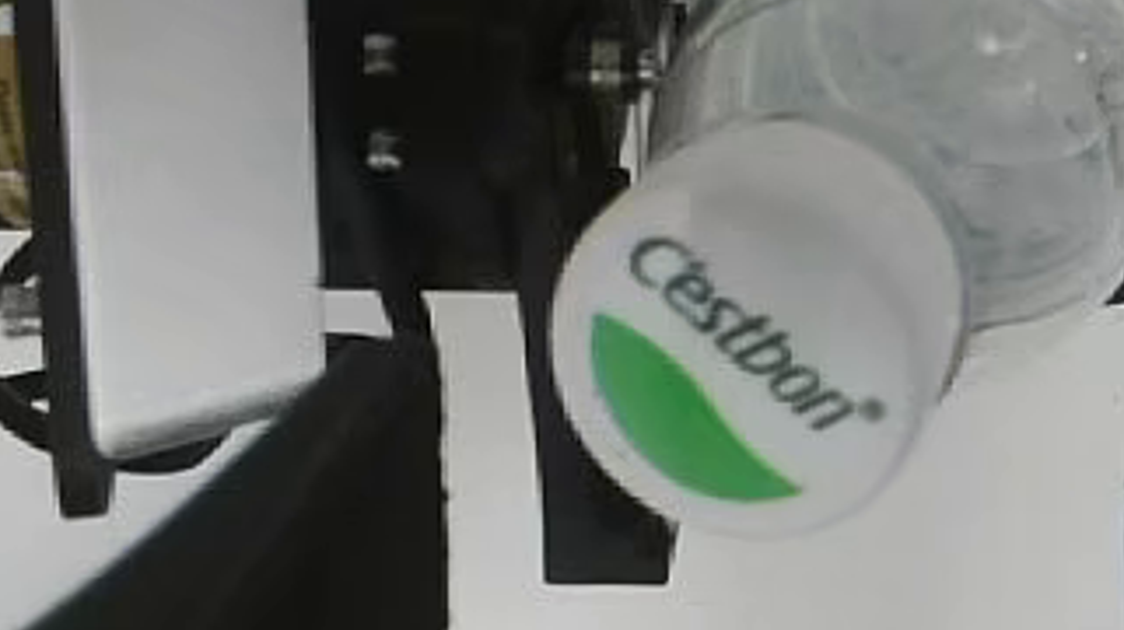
Query: Measuring in pixels up from the bottom edge of the photo, is the bottle at <922, 99> at a lesser height than the white cap at <758, 316>?
Result: no
Query: If the photo is rotated 90 degrees clockwise, which ends up farther left: the bottle at <922, 99> or the white cap at <758, 316>?
Result: the white cap
Query: With the camera turning leftward, would whatever is at the centre of the current view leave the shot later or earlier than the bottle at <922, 99>?
Result: later
